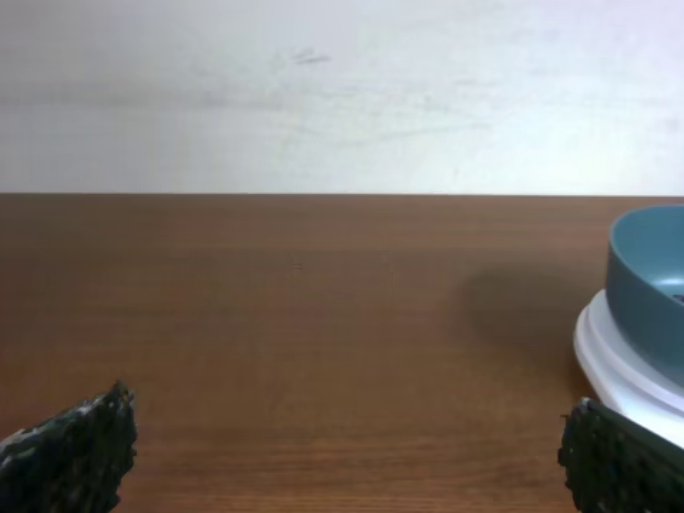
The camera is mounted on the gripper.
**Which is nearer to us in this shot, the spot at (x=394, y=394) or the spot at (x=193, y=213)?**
spot at (x=394, y=394)

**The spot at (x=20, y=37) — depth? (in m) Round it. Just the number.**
0.55

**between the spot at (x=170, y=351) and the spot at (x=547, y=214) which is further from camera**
spot at (x=547, y=214)

